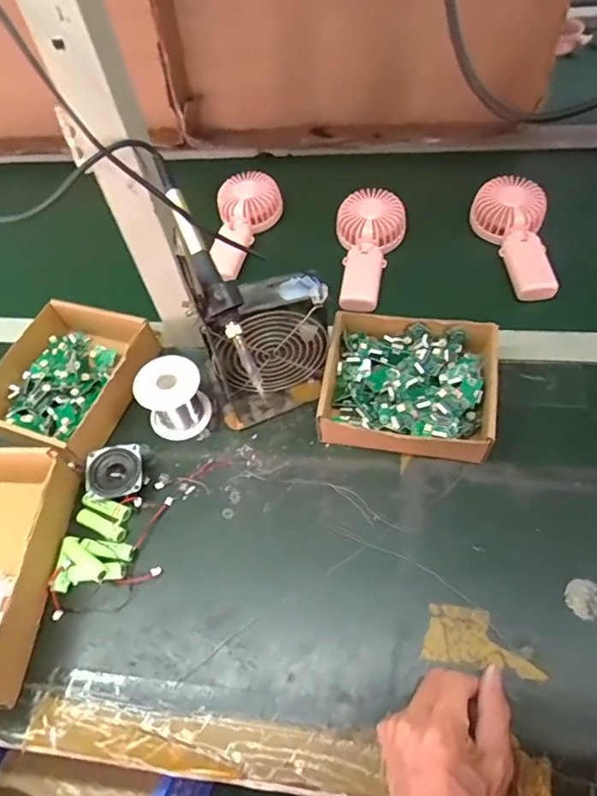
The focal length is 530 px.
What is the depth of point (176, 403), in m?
0.522
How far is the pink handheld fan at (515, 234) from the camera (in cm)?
65.3
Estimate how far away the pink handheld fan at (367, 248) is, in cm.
67.1
